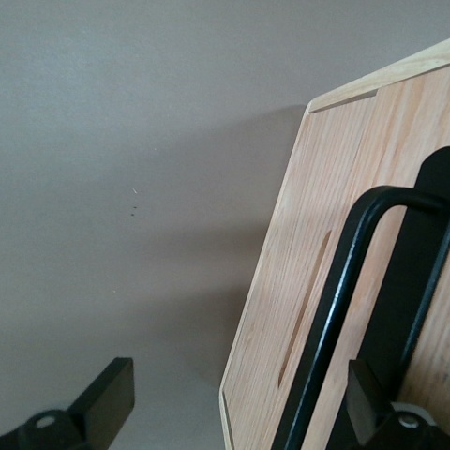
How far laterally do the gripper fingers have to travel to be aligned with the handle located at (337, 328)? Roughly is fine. My estimate is 4 cm right.
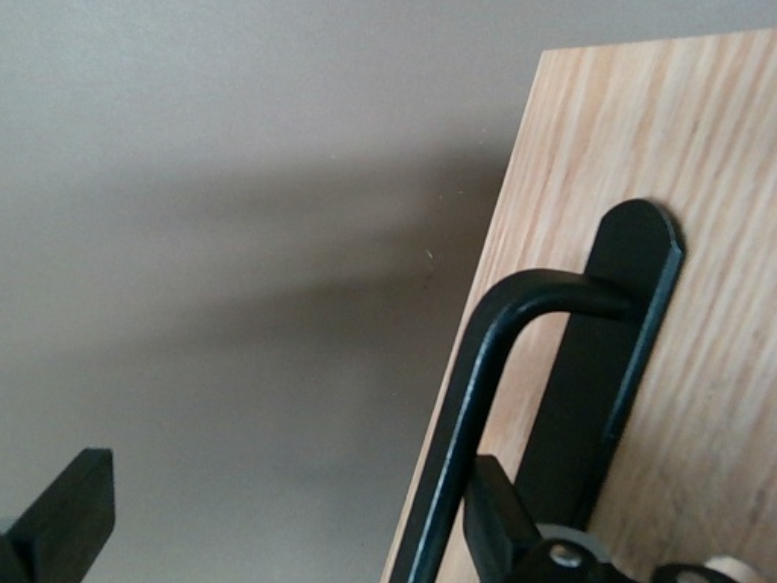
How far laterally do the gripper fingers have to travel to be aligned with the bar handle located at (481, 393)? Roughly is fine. My estimate is 5 cm right.
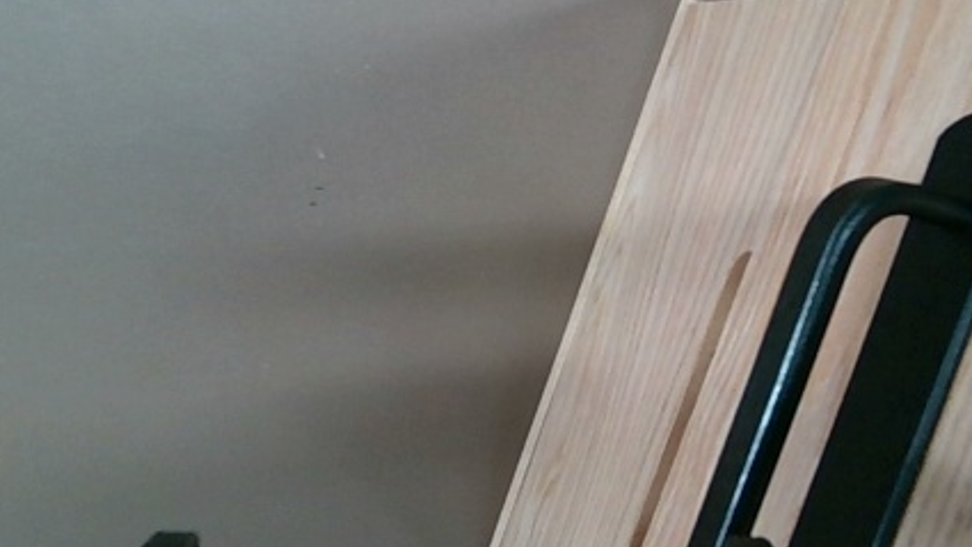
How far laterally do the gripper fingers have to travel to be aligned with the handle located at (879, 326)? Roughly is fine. My estimate is 9 cm right.
